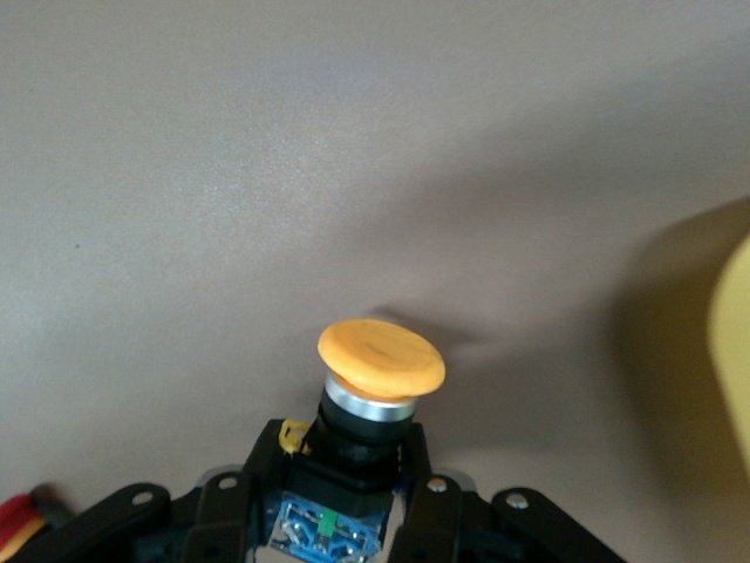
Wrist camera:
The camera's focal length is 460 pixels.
Say the depth of the yellow button at 379,357. Answer in centimetres. Round it. Leave out the unit.
=> 13
What would a ruler say the yellow button at 379,357 is, lengthwise? Answer in centimetres. Round it. Leave out the unit.
=> 4
